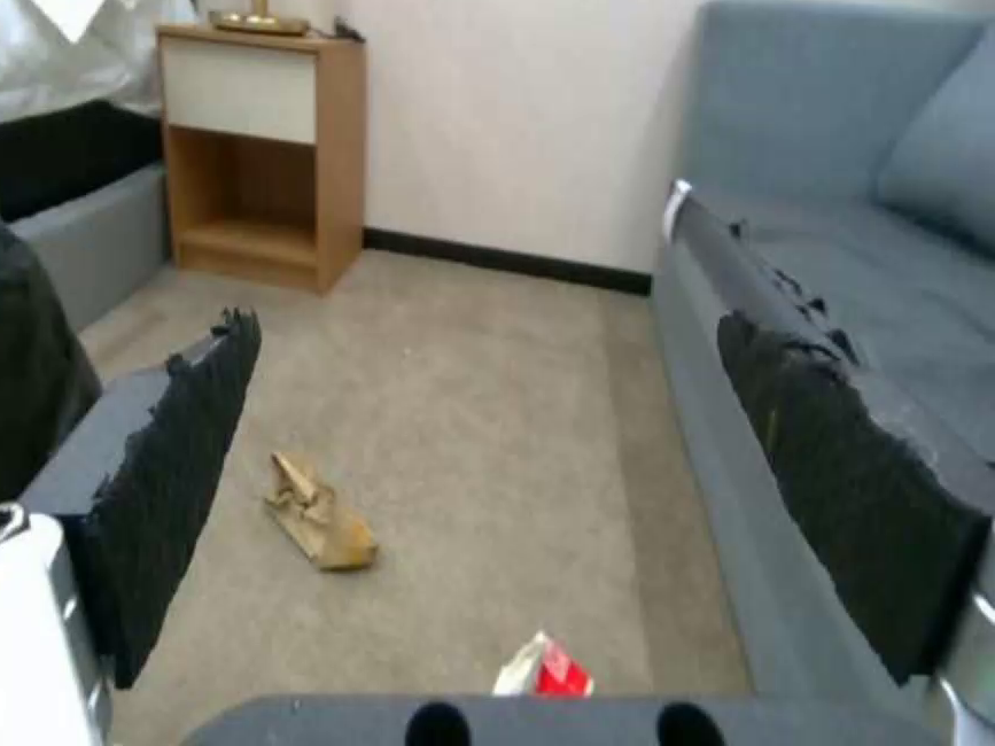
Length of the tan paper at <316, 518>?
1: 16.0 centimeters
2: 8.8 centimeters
1
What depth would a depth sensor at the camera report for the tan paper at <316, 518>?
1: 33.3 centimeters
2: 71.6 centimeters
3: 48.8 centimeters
2
